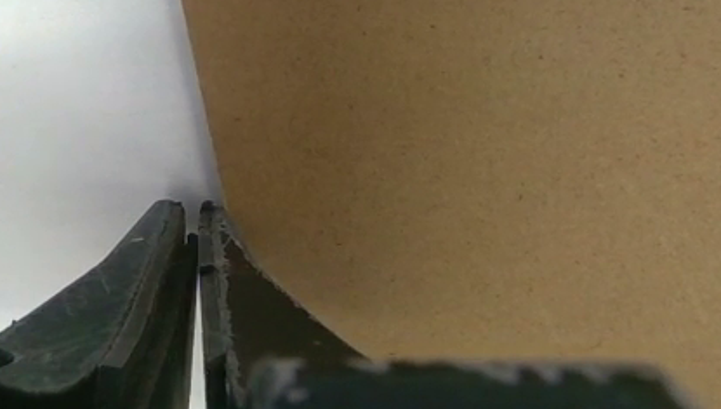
> Tell me how far into the scene the spot at pixel (x=617, y=263) sits, measured from the camera. Tell me briefly.
The spot at pixel (x=617, y=263) is at a depth of 0.149 m.
> Tell me how far into the scene the spot at pixel (x=414, y=131) sits, measured from the camera. Tell me briefly.
The spot at pixel (x=414, y=131) is at a depth of 0.136 m.
> Tell me how far into the scene the spot at pixel (x=480, y=171) sits, measured from the camera. Tell me briefly.
The spot at pixel (x=480, y=171) is at a depth of 0.140 m.
> Tell me how far into the scene the spot at pixel (x=666, y=197) sits, measured from the camera. Tell me briefly.
The spot at pixel (x=666, y=197) is at a depth of 0.142 m.
> Tell me how far into the scene the spot at pixel (x=702, y=319) sits, measured from the camera. Tell me briefly.
The spot at pixel (x=702, y=319) is at a depth of 0.155 m.
